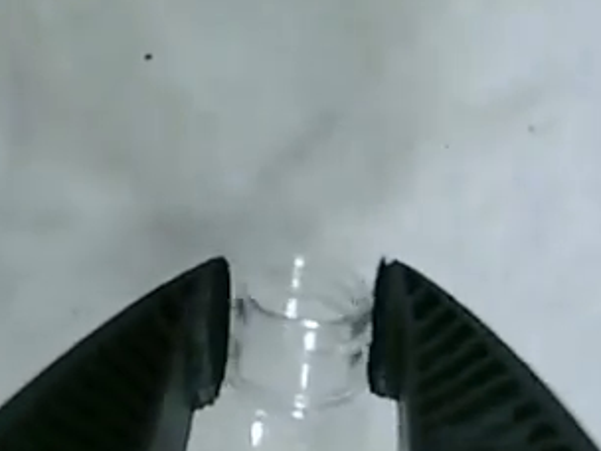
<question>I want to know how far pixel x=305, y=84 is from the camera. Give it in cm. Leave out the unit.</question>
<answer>14</answer>
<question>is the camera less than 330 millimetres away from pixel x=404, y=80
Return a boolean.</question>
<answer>True</answer>
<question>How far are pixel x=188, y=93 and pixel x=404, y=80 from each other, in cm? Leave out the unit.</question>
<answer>3</answer>
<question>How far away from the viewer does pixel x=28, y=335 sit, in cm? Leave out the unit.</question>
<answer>16</answer>
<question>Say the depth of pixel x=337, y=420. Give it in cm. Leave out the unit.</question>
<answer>17</answer>
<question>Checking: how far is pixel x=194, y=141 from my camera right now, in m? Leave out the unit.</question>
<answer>0.15</answer>
